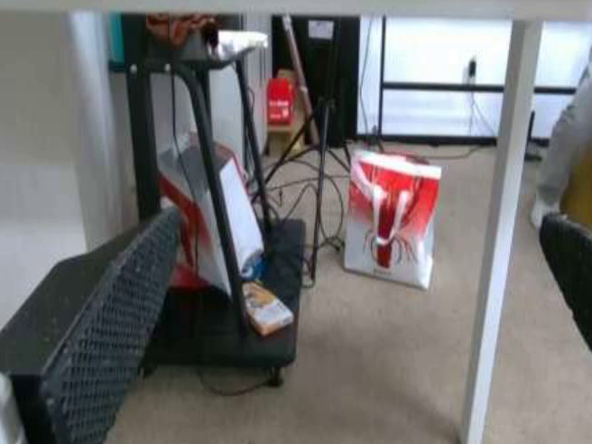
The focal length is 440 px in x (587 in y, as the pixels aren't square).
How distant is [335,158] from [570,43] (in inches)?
62.53

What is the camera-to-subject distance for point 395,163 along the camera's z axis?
136.8 centimetres

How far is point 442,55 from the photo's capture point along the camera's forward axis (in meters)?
2.666

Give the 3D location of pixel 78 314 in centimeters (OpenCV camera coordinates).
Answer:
(-3.4, 1.1, 7.2)

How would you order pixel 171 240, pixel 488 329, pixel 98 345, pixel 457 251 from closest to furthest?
pixel 98 345 < pixel 171 240 < pixel 488 329 < pixel 457 251

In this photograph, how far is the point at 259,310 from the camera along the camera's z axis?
1.109 meters

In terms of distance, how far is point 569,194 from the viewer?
5.539 ft

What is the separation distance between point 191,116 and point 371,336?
74.2 centimetres

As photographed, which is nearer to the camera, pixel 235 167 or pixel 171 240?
pixel 171 240

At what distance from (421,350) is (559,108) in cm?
217.3

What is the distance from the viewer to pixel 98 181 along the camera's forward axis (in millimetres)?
942

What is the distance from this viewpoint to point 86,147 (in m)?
0.889

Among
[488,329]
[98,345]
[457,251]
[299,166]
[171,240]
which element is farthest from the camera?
[299,166]

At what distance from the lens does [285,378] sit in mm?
1072

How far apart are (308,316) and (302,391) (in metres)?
0.256

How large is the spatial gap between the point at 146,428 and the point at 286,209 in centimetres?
104.7

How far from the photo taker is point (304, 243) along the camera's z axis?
4.813 feet

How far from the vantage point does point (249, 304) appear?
112.9 cm

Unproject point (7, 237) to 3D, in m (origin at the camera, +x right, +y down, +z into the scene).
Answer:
(-0.575, 0.023, 0.906)

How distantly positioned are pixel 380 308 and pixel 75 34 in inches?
36.96

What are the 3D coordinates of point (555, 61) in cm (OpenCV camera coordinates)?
(163.1, -75.4, 262.3)

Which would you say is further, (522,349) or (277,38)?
(277,38)

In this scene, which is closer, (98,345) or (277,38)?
(98,345)
